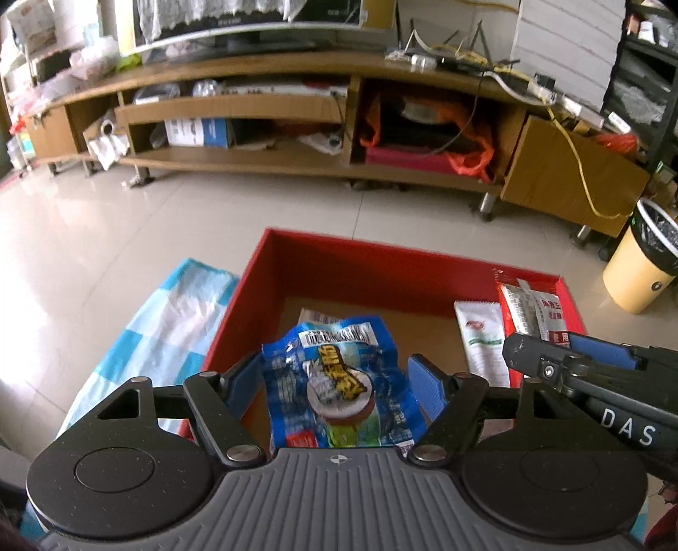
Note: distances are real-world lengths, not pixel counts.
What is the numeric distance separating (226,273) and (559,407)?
31.4 centimetres

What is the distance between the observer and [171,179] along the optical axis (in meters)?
0.918

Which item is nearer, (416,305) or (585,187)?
(416,305)

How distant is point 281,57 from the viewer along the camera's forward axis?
61.8 centimetres

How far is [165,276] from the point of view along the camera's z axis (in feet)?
2.141

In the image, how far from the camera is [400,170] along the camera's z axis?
0.739 meters

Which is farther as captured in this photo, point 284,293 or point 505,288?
point 284,293

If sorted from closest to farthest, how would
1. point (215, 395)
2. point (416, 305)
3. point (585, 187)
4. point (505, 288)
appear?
point (215, 395) → point (505, 288) → point (416, 305) → point (585, 187)

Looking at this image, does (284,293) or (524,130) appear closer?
(284,293)

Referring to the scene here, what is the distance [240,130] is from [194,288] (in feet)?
2.250

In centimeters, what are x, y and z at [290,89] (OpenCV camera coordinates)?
(-10.8, -44.1, 60.7)

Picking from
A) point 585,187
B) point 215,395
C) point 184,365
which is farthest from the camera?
point 585,187

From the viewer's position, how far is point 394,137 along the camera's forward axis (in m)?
0.708

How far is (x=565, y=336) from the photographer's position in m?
0.151

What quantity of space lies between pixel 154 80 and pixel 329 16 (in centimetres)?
49.3

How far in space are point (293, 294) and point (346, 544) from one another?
0.864 feet

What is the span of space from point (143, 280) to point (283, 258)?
545 millimetres

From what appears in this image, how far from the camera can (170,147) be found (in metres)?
0.828

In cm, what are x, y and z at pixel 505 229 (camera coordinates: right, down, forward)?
(49.1, -16.7, 83.2)

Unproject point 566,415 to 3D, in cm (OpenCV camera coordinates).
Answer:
(6.6, 3.7, 6.8)

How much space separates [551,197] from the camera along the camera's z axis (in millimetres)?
651

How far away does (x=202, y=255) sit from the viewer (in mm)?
700

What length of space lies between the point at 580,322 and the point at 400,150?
2.038 feet
